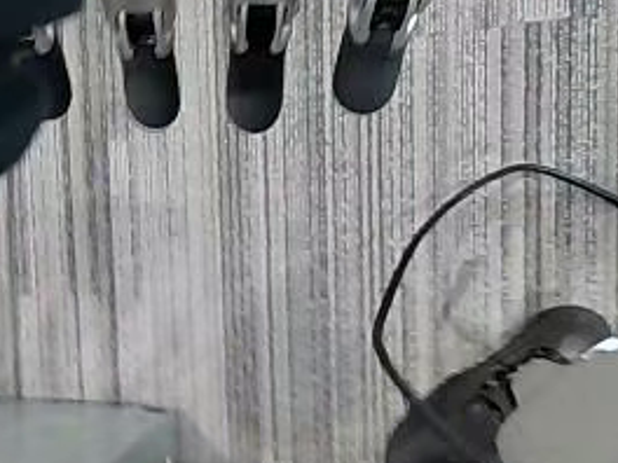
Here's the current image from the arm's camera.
the point at (602, 38) distance from viewpoint ... 21.6 inches
sensor-to-point at (544, 235) distance ... 21.6 inches
Euclidean the point at (527, 312)–the point at (186, 408) ... 10.5 inches
farthest of the point at (572, 302) and the point at (3, 50) ... The point at (572, 302)
camera range to the point at (544, 171) ... 21.6 inches
measured depth of the point at (527, 312) ... 21.6 inches
the point at (186, 408) distance from viewpoint ... 23.0 inches
